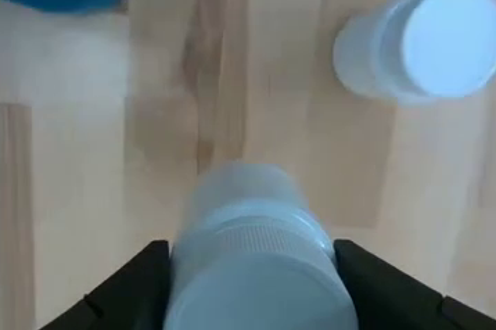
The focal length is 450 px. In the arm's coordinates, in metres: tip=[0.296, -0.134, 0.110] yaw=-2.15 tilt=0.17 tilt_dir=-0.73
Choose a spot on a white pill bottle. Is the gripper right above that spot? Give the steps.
White pill bottle: at (261, 316)
Spot straight below the gripper: (259, 266)
Error right in the picture ≈ -0.004 m
Error up in the picture ≈ 0.004 m
Picture right, in the arm's axes = (cos(yaw), sin(yaw)) = (cos(-2.15), sin(-2.15)) = (-0.547, -0.837)
Picture up, in the arm's axes = (-sin(yaw), cos(yaw)) = (0.837, -0.547)
Move = error right × picture right + error up × picture up = -0.004 × (-0.547, -0.837) + 0.004 × (0.837, -0.547) = (0.006, 0.001) m
Target = tip + move = (0.296, -0.134) + (0.006, 0.001) = (0.302, -0.133) m
Length of the move = √(0.006² + 0.001²) = 0.006 m
Lined up (within 0.02 m)? 0.006 < 0.02, so yes
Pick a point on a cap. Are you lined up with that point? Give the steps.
Cap: at (186, 290)
Spot straight below the gripper: (259, 266)
Error right in the picture ≈ -0.016 m
Error up in the picture ≈ 0.008 m (as if seen from straight overhead; perspective puts the point's pixel below the landing spot)
Picture right, in the arm's axes = (cos(yaw), sin(yaw)) = (cos(-2.15), sin(-2.15)) = (-0.547, -0.837)
Picture up, in the arm's axes = (-sin(yaw), cos(yaw)) = (0.837, -0.547)
Move = error right × picture right + error up × picture up = -0.016 × (-0.547, -0.837) + 0.008 × (0.837, -0.547) = (0.015, 0.009) m
Target = tip + move = (0.296, -0.134) + (0.015, 0.009) = (0.311, -0.125) m
Length of the move = √(0.015² + 0.009²) = 0.017 m
Lined up (within 0.02 m)? 0.017 < 0.02, so yes
